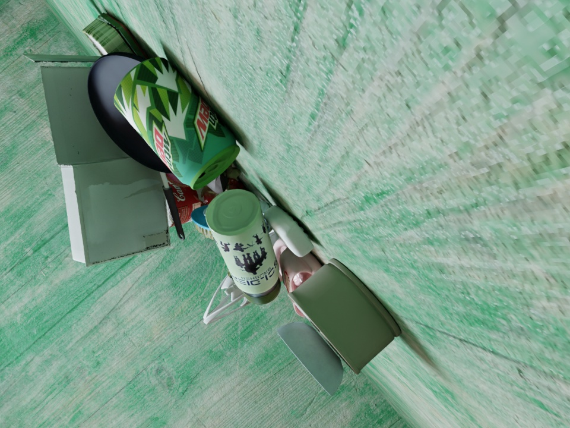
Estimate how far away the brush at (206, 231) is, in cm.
87.6
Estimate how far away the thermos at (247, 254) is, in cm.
81.3
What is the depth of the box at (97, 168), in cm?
91.0
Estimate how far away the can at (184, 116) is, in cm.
63.9
